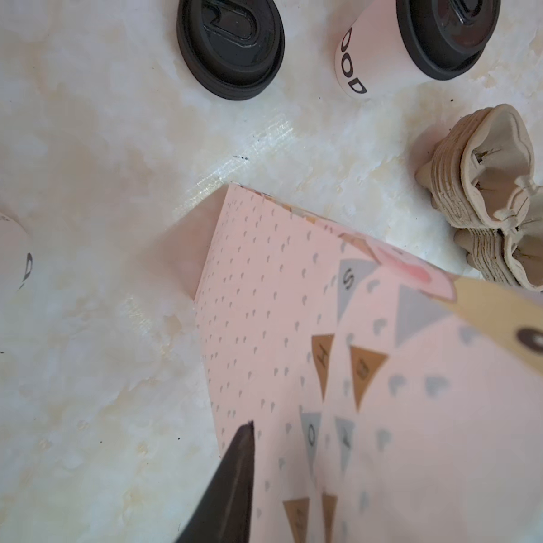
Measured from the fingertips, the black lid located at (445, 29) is 25.7 cm away.
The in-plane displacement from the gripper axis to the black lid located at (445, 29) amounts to 10.9 cm to the right and 13.0 cm up.
